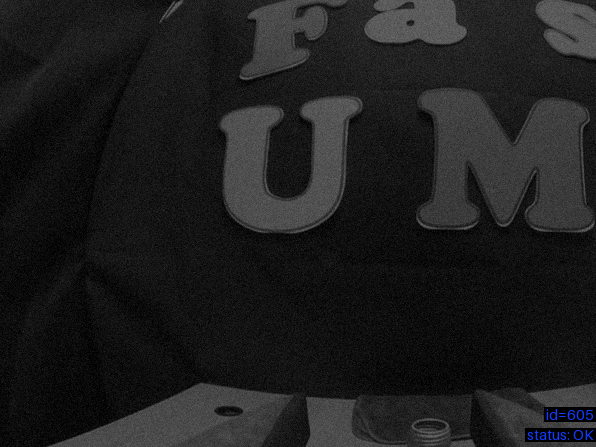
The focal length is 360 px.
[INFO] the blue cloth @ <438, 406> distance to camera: 48.7 cm.
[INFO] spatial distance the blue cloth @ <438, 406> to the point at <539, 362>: 25.6 cm.
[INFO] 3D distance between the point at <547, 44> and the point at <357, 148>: 57.0 cm.
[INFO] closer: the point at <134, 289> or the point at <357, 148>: The point at <357, 148>.
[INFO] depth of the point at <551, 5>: 58.6 cm.
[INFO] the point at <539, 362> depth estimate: 53.5 cm.
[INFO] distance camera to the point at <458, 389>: 57.4 cm.
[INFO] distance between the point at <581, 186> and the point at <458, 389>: 53.9 cm.
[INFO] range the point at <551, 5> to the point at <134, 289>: 134.3 cm.
